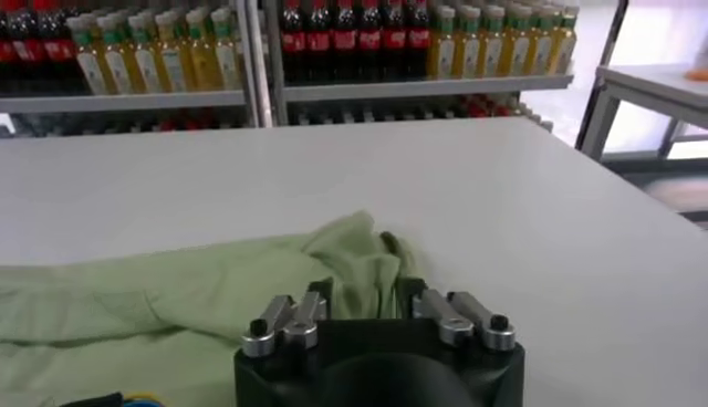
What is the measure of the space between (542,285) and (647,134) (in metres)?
2.368

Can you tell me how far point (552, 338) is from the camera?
24.1 cm

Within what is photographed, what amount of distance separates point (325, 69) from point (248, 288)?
0.909 m

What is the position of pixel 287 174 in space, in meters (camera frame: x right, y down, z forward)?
(-0.086, -0.041, 0.443)

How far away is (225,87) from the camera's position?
103.9 cm

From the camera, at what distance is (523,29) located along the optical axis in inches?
41.34

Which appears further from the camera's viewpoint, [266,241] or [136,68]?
[136,68]

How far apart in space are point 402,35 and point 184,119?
0.733 m

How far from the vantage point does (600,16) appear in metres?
1.534

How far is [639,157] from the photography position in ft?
6.876

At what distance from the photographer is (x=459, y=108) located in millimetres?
1328

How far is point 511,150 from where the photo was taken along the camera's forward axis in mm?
497

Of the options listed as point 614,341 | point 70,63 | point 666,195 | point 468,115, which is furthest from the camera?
point 666,195

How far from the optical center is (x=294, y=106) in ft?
4.113

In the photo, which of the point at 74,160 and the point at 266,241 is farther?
the point at 74,160

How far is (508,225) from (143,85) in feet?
3.520

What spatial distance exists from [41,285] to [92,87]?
0.964m

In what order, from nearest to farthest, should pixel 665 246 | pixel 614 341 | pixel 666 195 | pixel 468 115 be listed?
1. pixel 614 341
2. pixel 665 246
3. pixel 468 115
4. pixel 666 195

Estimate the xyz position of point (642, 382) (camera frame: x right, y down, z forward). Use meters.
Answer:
(0.167, 0.102, 0.214)

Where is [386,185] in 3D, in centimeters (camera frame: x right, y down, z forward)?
(3.2, -2.6, 41.9)

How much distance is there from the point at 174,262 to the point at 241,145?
9.98 inches

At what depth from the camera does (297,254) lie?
29.8 centimetres

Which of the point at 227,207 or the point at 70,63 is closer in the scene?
the point at 227,207
